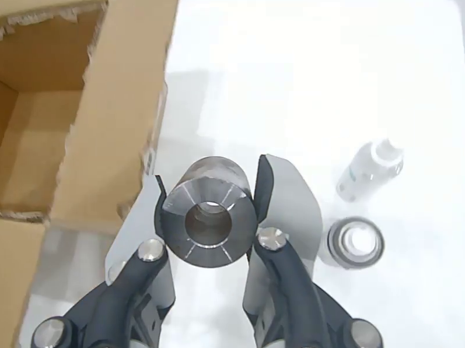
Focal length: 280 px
1. What's the distance to the grey metal cylinder from the camera position?
104 mm
2. What's the depth to the small round tin?
224 mm
3. For my lab report, what is the width of the small round tin?
44 mm
4. How far apart are the small round tin @ x=354, y=243 and the grey metal cylinder @ x=210, y=222 in real space, point to point?
168 mm
